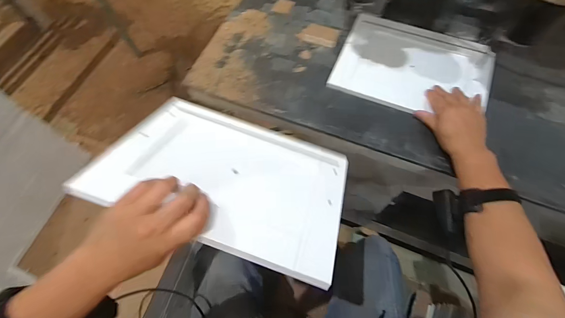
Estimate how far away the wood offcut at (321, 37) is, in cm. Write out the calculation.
Edges: (297, 34), (336, 44)
Real size ≈ 8.8 cm
Size in the image = √((336 − 297)² + (44 − 34)²) = 40 px
Focal length ≈ 300 px
Depth = focal length × real size ÷ size in the image = 300 × 8.8 ÷ 40 = 66.0 cm
